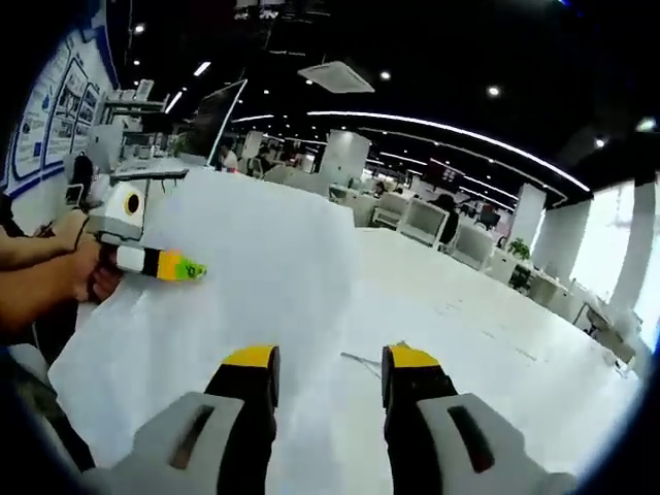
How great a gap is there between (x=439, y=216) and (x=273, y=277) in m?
2.14

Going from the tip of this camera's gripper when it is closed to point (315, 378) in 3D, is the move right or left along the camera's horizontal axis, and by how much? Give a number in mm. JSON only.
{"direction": "left", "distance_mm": 27}

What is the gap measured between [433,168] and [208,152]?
2.80 meters

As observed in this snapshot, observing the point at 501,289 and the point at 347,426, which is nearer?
the point at 347,426

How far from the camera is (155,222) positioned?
0.556 feet

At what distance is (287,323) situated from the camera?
0.20 metres

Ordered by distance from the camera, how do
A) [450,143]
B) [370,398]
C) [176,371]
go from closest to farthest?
[176,371]
[370,398]
[450,143]

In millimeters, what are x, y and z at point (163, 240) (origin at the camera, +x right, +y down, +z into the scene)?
(-165, -9, 168)

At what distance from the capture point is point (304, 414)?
149 millimetres

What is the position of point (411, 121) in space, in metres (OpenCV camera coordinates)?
(1.667, -2.643, 3.641)

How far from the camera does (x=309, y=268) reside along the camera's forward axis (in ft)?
0.69

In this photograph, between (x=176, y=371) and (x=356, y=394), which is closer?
(x=176, y=371)

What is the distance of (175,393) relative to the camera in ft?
0.39

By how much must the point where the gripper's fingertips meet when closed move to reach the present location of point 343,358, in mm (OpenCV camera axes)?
(4, 70, 101)

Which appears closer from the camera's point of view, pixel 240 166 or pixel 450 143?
pixel 240 166

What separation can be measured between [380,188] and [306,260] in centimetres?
472.3

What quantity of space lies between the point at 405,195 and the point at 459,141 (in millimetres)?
2343

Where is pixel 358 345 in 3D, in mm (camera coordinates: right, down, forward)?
(35, 121, 255)

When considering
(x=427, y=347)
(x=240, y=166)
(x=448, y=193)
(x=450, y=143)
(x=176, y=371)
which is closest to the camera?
(x=176, y=371)

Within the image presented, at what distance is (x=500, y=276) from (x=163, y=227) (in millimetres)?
3221

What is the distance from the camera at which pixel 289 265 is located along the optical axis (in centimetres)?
20.5

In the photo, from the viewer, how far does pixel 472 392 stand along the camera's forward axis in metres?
0.19

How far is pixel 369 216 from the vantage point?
372.1cm

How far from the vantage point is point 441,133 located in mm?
4134

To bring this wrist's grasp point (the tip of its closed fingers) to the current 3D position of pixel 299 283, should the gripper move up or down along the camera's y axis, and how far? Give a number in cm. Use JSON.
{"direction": "up", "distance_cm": 2.4}

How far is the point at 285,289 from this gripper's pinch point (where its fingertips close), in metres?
0.09

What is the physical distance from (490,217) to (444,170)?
334.8cm
